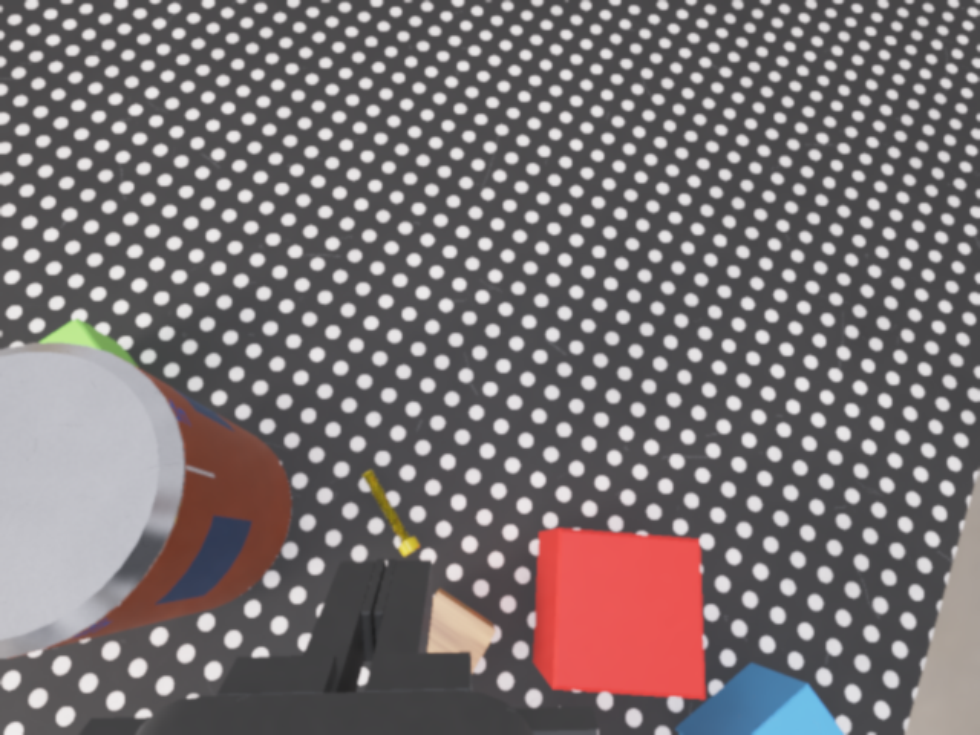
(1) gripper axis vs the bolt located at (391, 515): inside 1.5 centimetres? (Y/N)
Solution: N
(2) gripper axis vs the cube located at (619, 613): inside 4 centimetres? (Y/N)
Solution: N
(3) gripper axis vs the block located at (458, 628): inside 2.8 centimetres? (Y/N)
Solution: N
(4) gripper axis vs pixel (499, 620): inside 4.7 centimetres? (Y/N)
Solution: N
